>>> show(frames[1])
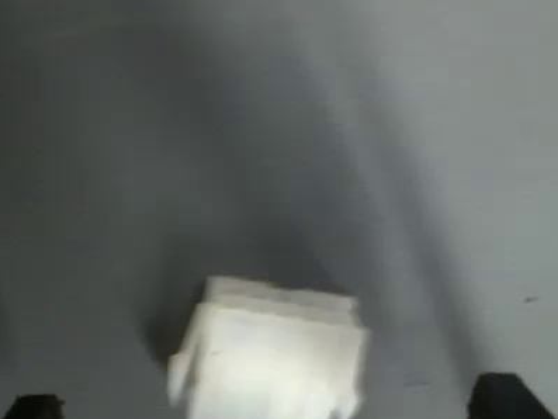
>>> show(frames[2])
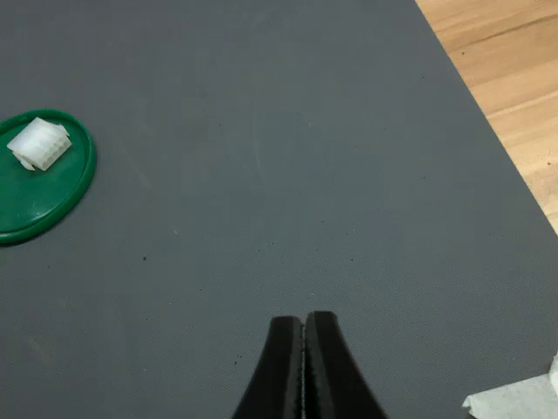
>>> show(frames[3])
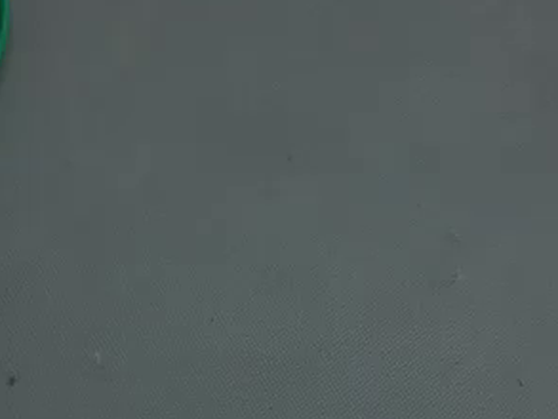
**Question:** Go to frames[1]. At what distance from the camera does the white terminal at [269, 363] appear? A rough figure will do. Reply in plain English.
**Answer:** Roughly 13 cm from the viewpoint.

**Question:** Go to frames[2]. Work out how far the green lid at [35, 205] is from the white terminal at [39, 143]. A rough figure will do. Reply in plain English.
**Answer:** roughly 4 cm

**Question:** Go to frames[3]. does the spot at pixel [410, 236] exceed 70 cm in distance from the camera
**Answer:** No

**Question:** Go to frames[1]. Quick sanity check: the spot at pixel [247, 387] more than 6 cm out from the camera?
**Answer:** Yes

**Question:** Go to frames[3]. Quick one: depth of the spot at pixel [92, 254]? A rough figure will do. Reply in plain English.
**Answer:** Around 27 cm.

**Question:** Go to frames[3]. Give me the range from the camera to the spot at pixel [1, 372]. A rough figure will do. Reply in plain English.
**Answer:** Depth: 26 cm.

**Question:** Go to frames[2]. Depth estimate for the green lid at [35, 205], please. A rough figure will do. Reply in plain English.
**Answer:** 29 cm.

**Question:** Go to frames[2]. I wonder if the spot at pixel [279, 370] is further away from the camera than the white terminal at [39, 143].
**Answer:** No

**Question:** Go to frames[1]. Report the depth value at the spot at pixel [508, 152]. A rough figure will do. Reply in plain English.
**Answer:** 14 cm from the camera.

